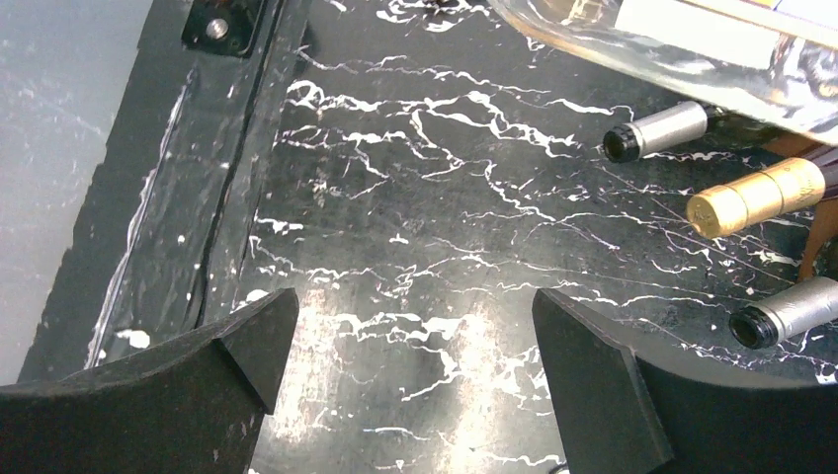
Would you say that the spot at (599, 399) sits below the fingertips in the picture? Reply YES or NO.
YES

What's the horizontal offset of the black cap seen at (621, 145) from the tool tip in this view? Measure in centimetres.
right 15.1 centimetres

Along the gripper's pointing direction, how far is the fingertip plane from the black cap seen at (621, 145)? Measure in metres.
0.170 metres

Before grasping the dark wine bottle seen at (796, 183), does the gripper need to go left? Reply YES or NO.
NO

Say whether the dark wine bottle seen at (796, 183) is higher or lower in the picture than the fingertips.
higher

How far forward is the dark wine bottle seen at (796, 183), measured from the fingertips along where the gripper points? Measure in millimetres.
92 millimetres

